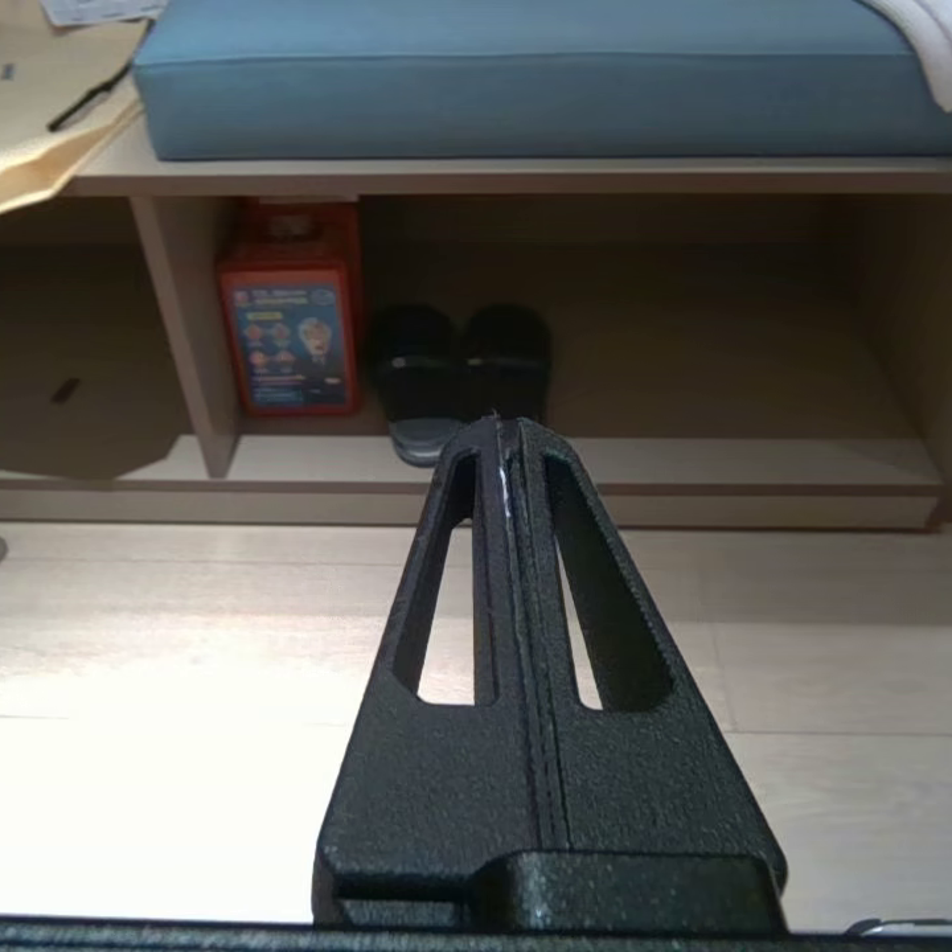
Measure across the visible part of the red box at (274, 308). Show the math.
Physical span ≈ 14.2 cm
Opposite edges: (225, 308), (360, 308)
Span in pixels = 360 - 225 = 135 px
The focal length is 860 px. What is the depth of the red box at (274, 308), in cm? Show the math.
Depth = focal length · physical span / span in pixels = 860 · 14.2 / 135 = 90.5 cm
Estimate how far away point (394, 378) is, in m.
0.996
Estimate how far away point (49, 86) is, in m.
0.813
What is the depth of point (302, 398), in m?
0.985
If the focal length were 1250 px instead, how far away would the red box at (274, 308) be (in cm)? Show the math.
Depth = focal length · physical span / span in pixels = 1250 · 14.2 / 135 = 131.5 cm
